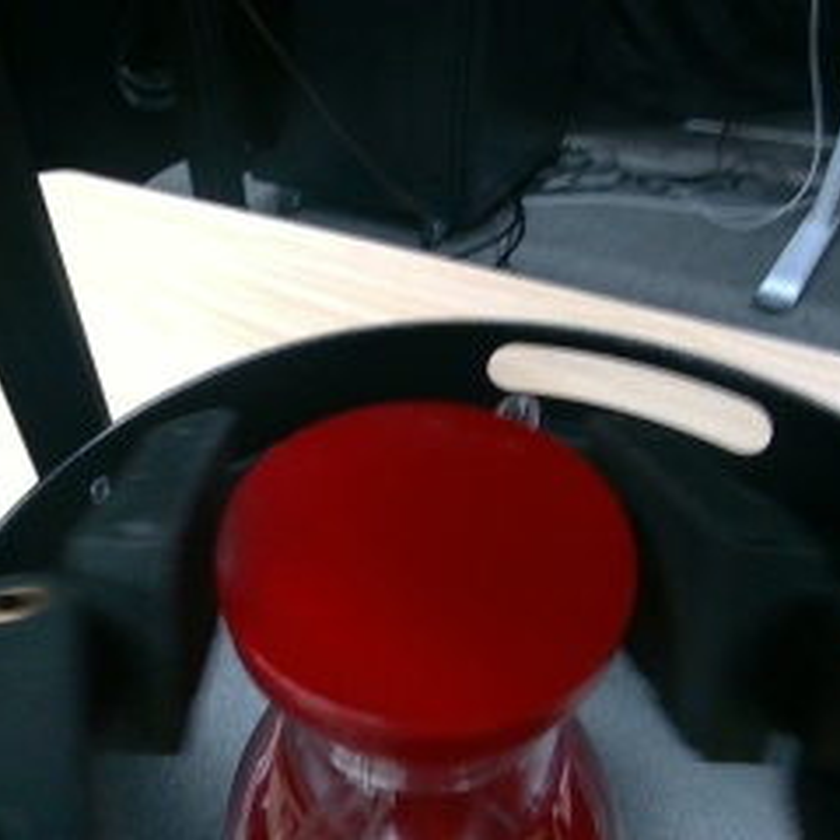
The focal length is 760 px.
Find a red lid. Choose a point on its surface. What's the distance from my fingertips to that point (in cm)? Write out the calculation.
Where the fingertips would meet: pixel (401, 463), depth ≈ 11.2 cm
Red lid: pixel (425, 561), depth ≈ 7.3 cm
Ahead = object depth − fingertip depth = 7.3 − 11.2 = -3.9 cm
Right of the fingertips ≈ -0.1 cm
Down from the fingertips ≈ 0.7 cm
Distance = √(ahead² + right² + down²) = √((-3.9)² + (-0.1)² + 0.7²) = 4.0 cm
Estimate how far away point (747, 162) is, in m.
1.833
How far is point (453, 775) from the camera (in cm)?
6.7
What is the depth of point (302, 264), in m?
0.382
